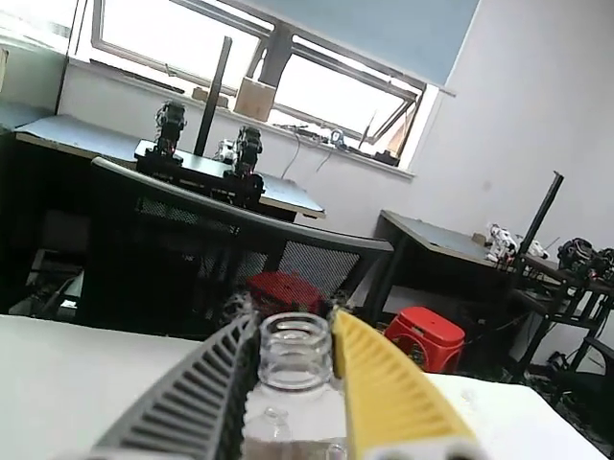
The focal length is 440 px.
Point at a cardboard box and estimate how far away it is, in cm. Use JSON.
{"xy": [256, 96], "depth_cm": 213.3}
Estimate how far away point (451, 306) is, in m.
2.566
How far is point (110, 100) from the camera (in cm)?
197.7
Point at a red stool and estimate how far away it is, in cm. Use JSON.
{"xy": [429, 339], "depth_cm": 182.2}
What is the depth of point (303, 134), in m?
2.300
